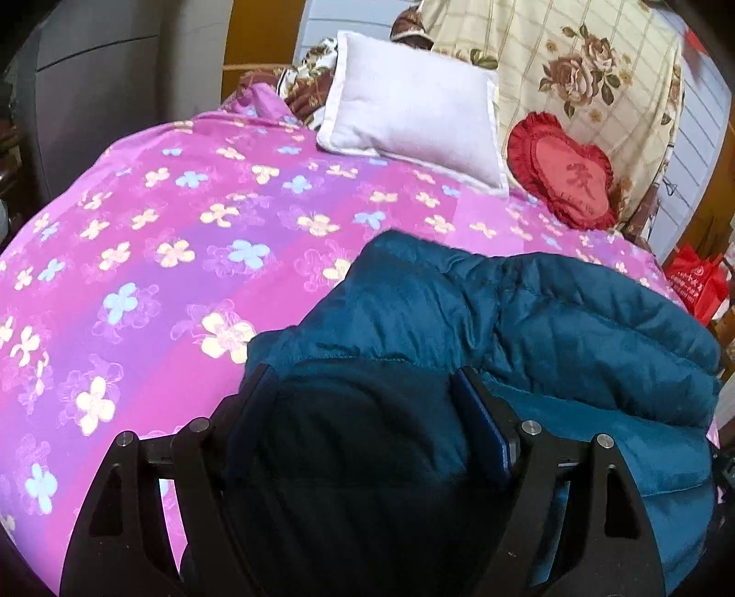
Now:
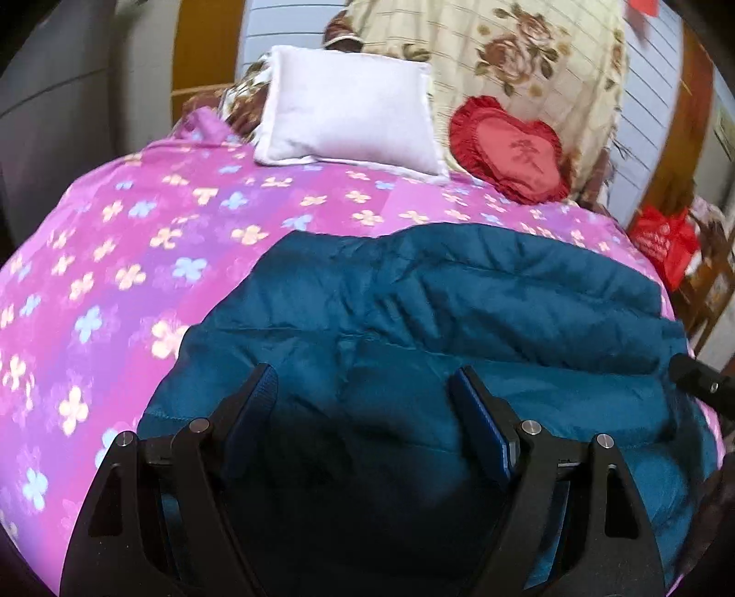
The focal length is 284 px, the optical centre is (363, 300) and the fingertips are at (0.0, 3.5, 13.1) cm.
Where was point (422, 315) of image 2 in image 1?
[547, 361]
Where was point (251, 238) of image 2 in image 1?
[321, 229]
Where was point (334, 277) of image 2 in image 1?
[454, 302]
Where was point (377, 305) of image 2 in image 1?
[497, 343]
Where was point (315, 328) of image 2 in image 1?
[431, 363]
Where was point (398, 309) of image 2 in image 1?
[519, 351]
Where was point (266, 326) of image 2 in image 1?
[377, 357]
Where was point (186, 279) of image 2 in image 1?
[245, 265]
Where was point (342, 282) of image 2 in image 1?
[463, 310]
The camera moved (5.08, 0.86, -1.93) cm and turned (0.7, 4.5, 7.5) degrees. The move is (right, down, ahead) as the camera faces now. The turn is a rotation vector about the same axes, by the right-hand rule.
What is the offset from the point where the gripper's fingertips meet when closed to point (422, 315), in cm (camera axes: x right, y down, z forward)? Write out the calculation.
Match in image 1: (547, 361)
Lens distortion: too large to triangulate
Estimated depth ~ 14.0 cm
Right of the camera = (x - centre x) * depth / focal length = (422 - 363) * 14.0 / 284 = 2.9 cm
Down from the camera = (y - centre y) * depth / focal length = (315 - 300) * 14.0 / 284 = 0.7 cm
From the fingertips = (right, down, depth) - fingertips = (2.9, 0.7, 14.0) - (0.0, 3.5, 13.1) = (2.9, -2.8, 0.9) cm
Between the fingers? no
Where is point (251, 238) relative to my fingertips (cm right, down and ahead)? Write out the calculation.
Match in image 1: (321, 229)
Lens distortion: too large to triangulate
Estimated depth ~ 29.4 cm
Right of the camera ~ -12.5 cm
Down from the camera ~ -6.9 cm
From the fingertips = (right, down, depth) - fingertips = (-12.5, -6.9, 29.4) - (0.0, 3.5, 13.1) = (-12.5, -10.4, 16.3) cm
Between the fingers? no
